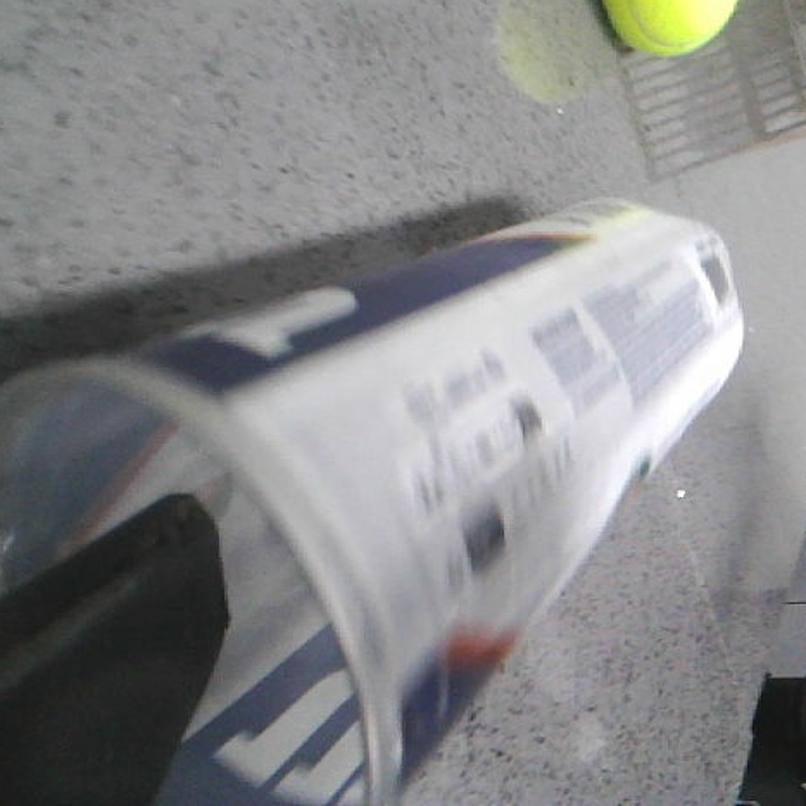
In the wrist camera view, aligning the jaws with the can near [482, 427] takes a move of 0.4 cm left and 1.6 cm up.
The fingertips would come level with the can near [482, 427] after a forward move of 2.1 cm.
